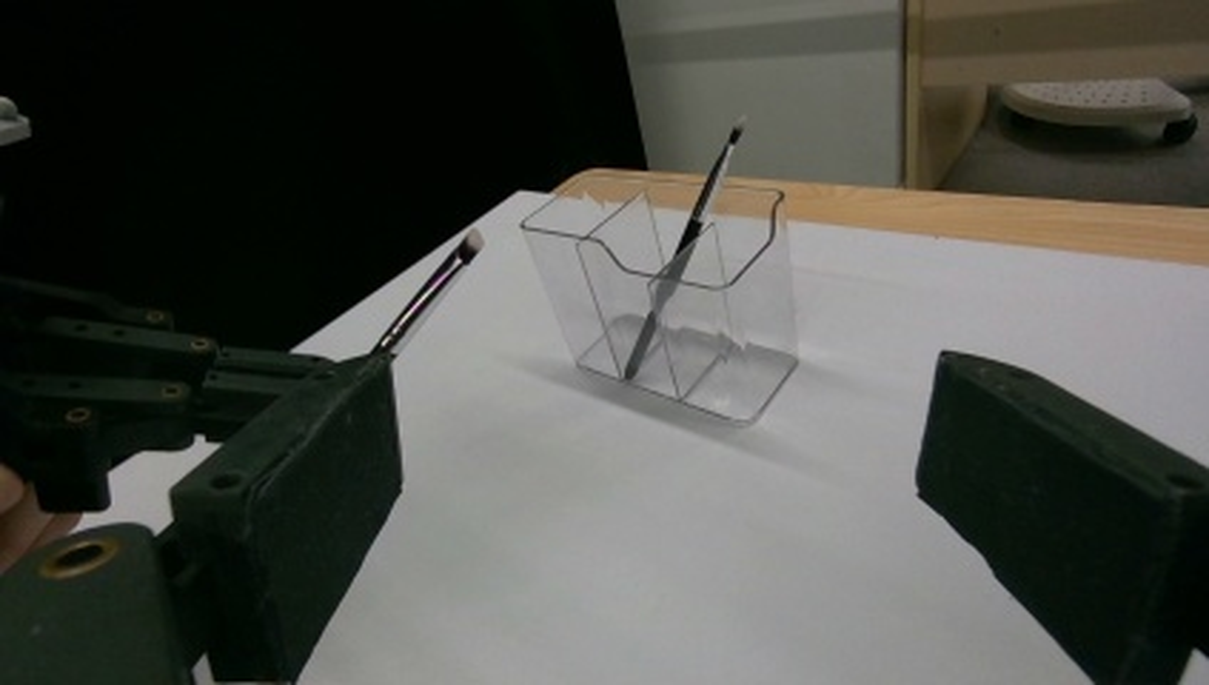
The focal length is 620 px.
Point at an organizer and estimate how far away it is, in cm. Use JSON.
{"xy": [711, 295], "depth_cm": 26.8}
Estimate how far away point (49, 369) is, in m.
0.192
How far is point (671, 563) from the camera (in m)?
0.264
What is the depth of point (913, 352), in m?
0.321
